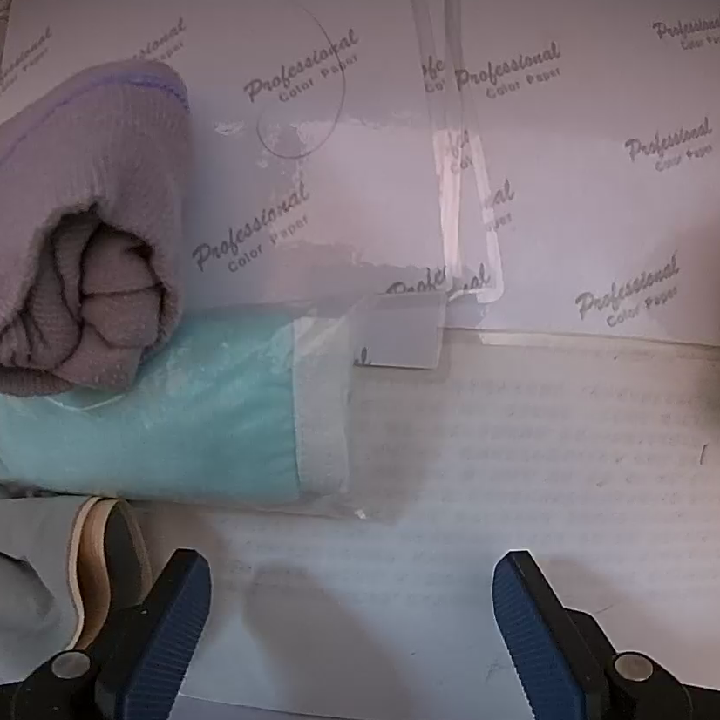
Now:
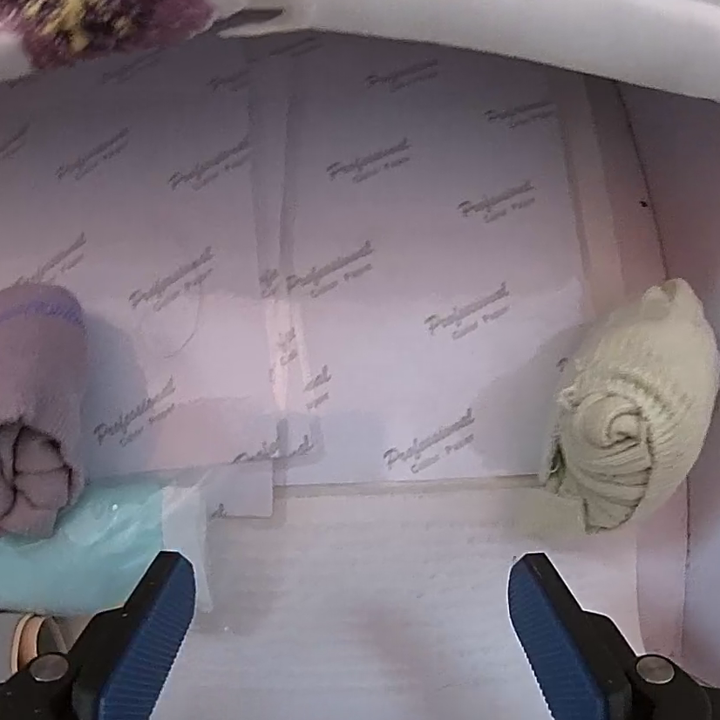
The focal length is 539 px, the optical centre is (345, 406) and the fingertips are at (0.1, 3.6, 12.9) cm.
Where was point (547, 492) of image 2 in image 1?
out of view
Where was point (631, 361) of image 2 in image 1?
out of view
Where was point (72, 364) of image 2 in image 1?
[172, 146]
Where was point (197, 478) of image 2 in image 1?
[344, 307]
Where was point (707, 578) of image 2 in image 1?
out of view
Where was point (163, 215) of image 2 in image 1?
out of view
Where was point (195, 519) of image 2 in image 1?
[339, 365]
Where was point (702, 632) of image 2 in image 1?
out of view
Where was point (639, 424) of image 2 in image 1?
out of view
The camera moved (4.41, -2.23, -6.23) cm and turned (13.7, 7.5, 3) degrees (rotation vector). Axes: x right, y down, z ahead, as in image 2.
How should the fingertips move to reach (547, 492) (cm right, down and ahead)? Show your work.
Match in image 1: out of view, so can't triangulate
Depth ≈ 24.3 cm
Right of the camera ≈ 9.7 cm
Down from the camera ≈ 4.1 cm
Offset = (right, down, depth) - fingertips = (9.7, 4.1, 24.3) - (0.1, 3.6, 12.9) = (9.6, 0.5, 11.4) cm
If I closed now, would that point be between the fingertips? no
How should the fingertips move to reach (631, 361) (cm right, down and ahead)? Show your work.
Match in image 1: out of view, so can't triangulate
Depth ≈ 18.7 cm
Right of the camera ≈ 11.1 cm
Down from the camera ≈ -1.7 cm
Offset = (right, down, depth) - fingertips = (11.1, -1.7, 18.7) - (0.1, 3.6, 12.9) = (11.0, -5.3, 5.8) cm
If I closed now, would that point be between the fingertips? no
